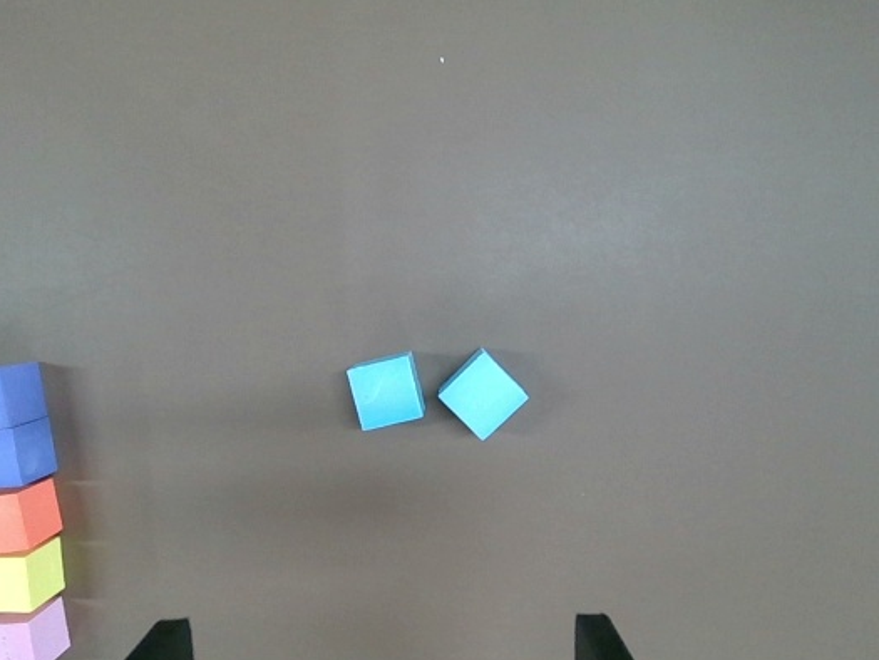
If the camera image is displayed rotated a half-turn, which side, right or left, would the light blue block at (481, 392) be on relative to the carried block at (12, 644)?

Left.

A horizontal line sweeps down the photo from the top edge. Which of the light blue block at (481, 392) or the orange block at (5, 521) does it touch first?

The light blue block.

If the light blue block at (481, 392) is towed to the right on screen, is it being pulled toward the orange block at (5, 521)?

No.

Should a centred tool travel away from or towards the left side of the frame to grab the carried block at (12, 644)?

Towards.

